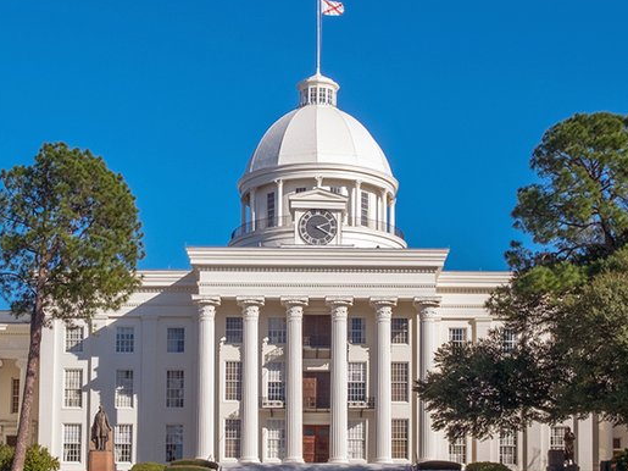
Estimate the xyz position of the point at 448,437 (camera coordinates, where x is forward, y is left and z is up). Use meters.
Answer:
(53.55, -5.25, -7.90)

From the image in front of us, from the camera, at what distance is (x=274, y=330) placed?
71.8 meters

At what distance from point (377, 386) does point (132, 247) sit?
1995cm

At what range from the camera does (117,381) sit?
73529 millimetres

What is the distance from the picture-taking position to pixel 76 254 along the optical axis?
52.3m

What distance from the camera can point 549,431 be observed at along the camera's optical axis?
72450mm

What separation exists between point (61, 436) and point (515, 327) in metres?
29.8

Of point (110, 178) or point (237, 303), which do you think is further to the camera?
point (237, 303)

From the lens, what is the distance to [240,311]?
2823 inches

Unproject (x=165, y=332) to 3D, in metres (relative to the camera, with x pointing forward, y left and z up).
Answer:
(74.01, 8.03, -5.23)

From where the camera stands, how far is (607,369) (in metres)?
45.8

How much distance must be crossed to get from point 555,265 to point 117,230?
1691 centimetres

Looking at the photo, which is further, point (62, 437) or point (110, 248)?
point (62, 437)

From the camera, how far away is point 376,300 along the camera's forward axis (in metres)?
69.7

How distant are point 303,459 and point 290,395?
3215 millimetres

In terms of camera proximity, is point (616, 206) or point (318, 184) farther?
point (318, 184)

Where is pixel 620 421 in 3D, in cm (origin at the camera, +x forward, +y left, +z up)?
(4815, -1077, -654)

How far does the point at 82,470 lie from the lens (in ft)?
238

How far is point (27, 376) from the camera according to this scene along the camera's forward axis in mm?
52792

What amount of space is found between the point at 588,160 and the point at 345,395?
70.7 feet

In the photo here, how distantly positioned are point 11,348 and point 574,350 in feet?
127
